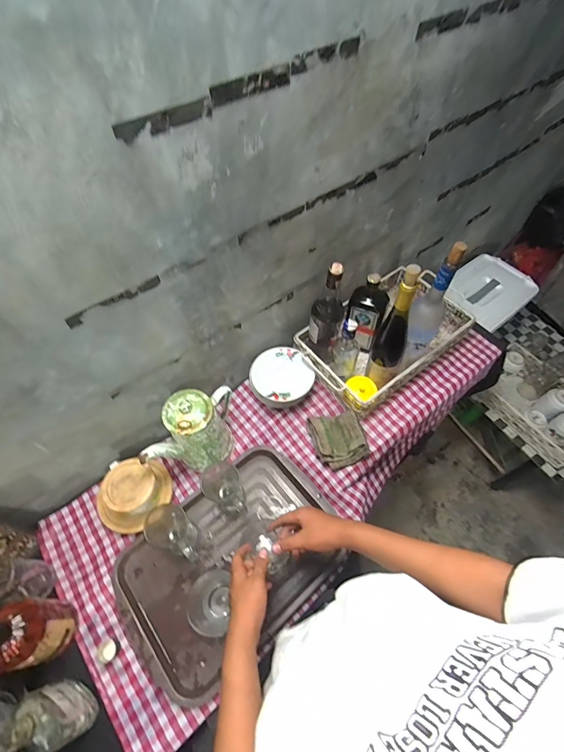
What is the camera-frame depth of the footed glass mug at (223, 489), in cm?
72.2
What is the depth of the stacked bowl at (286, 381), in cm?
85.3
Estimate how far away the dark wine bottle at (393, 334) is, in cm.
73.2
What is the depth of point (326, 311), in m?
0.754
